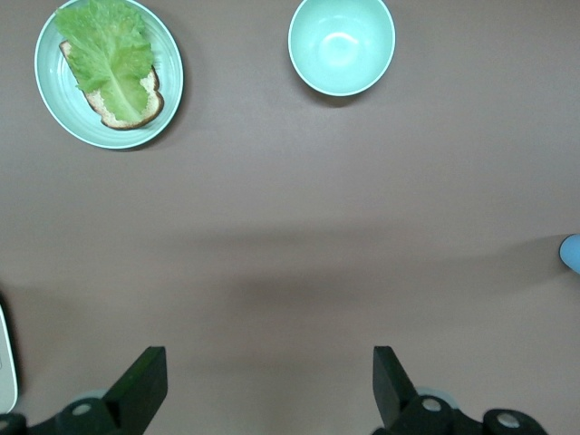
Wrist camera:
Q: The green bowl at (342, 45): still ahead of the fingertips after they advance 25cm in the direction they face?
A: yes
Q: Sideways, where's the green bowl compared to the fingertips? Use cm.
A: right: 7.8
Q: by how far is the green bowl above or below the gripper axis in the wrist cam image
Use cm.
A: up: 27.6
